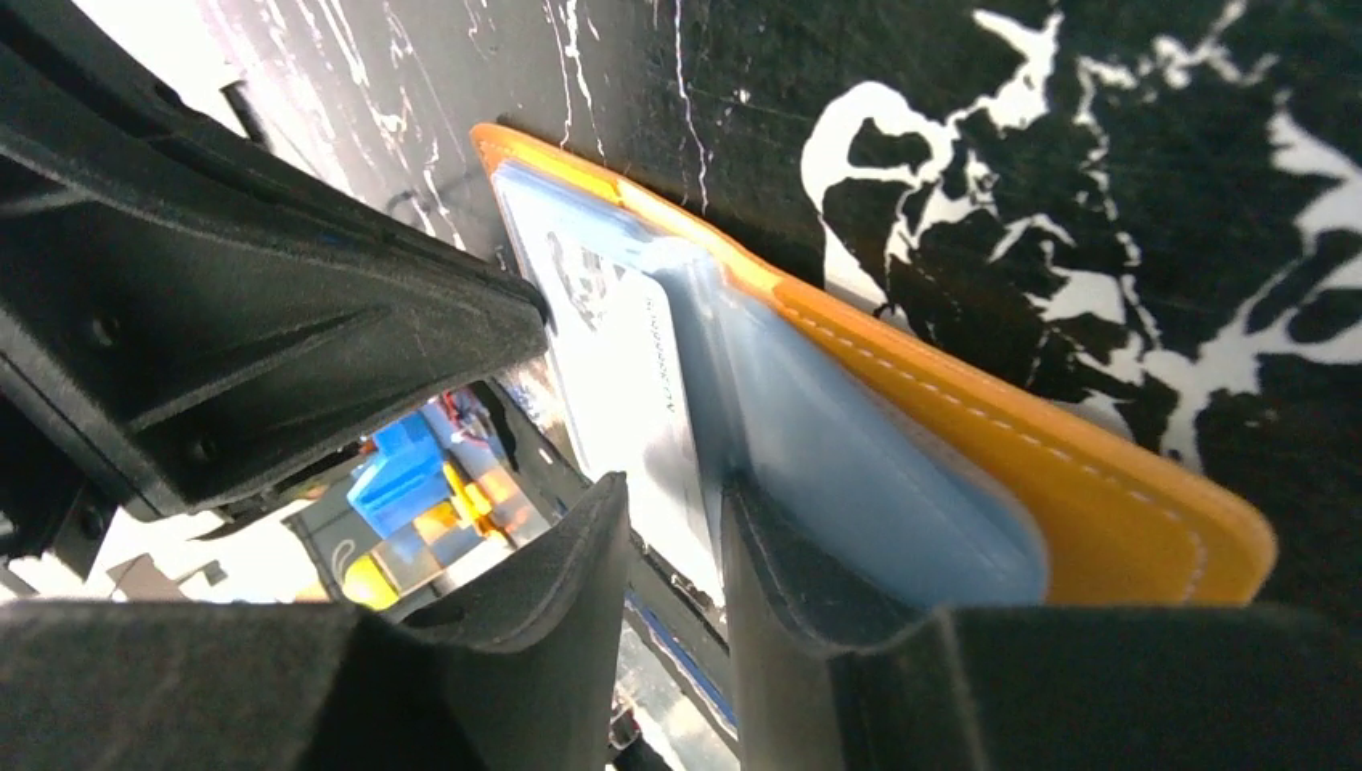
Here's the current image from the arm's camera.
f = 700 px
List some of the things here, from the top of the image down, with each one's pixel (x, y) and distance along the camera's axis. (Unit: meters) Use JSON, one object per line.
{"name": "yellow plastic object", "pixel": [1120, 521], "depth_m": 0.070}
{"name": "yellow plastic object", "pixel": [365, 583], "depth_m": 0.802}

